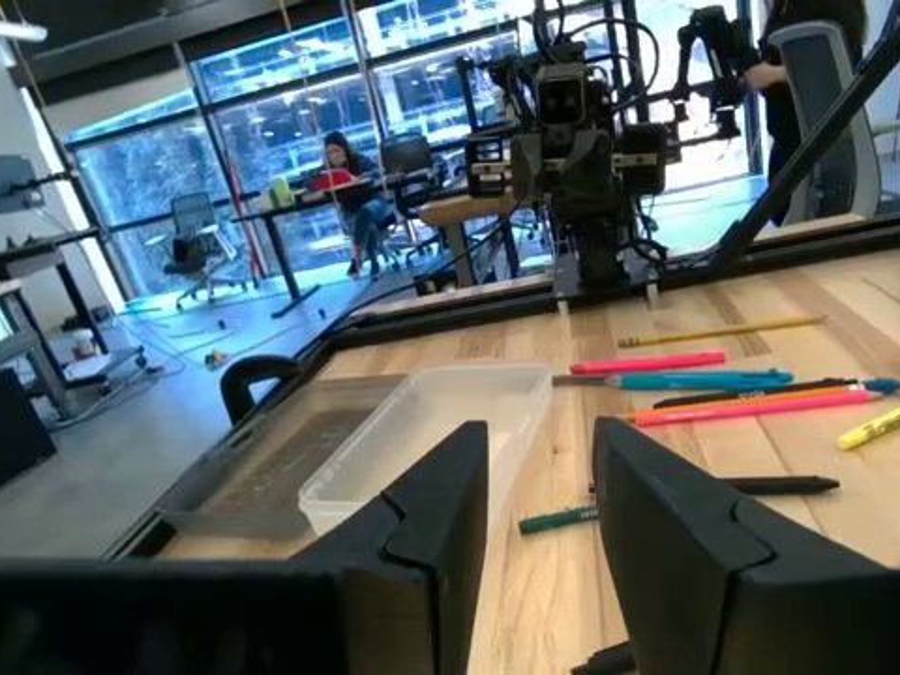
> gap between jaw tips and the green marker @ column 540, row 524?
28.2 cm
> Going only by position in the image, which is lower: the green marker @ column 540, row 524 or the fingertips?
the green marker @ column 540, row 524
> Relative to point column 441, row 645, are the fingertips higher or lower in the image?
higher
